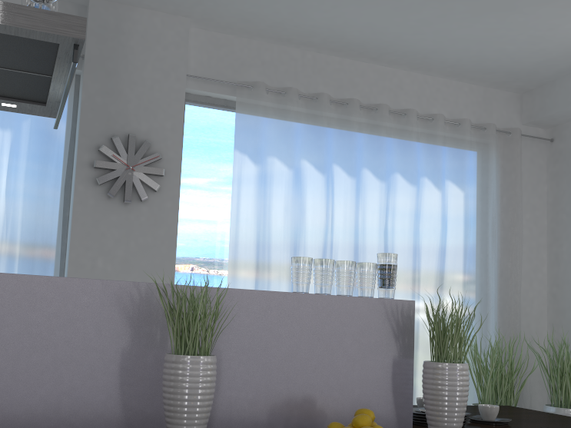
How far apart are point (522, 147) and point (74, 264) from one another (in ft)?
14.0

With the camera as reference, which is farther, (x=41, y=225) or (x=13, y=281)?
(x=41, y=225)

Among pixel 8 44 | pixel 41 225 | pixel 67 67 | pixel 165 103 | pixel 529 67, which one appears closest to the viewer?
pixel 8 44

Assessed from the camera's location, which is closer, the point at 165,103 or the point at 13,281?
the point at 13,281

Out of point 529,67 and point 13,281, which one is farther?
point 529,67

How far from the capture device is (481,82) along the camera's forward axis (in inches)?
251

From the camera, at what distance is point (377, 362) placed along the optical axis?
7.39 ft

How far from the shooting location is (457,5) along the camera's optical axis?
4.94 meters

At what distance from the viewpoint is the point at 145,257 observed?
4871 mm

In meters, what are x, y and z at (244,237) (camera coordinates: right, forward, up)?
(-0.32, 5.27, -0.18)

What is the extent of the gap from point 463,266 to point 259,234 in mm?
1913

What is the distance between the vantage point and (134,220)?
488cm

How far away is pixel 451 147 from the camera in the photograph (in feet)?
20.3

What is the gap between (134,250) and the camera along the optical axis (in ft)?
15.9

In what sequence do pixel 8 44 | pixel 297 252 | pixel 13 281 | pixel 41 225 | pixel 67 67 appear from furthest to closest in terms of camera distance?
pixel 297 252 → pixel 41 225 → pixel 67 67 → pixel 8 44 → pixel 13 281

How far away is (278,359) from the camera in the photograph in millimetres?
2118

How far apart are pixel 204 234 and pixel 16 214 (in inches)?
55.8

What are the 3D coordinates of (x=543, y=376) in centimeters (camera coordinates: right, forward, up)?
(238, 630, -150)

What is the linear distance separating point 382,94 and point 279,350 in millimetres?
4257

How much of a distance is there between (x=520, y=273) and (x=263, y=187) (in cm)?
258

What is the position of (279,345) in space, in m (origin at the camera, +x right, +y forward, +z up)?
(-0.02, 2.13, -0.41)

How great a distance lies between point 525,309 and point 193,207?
3.23m

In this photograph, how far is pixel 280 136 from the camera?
18.1 feet
